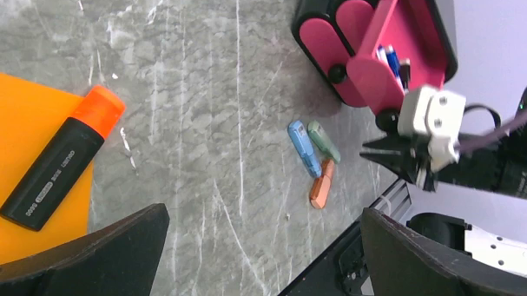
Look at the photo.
Prompt: Before grasping the highlighter at (64, 158), does the gripper need to go left?
a: Yes
b: No
Response: a

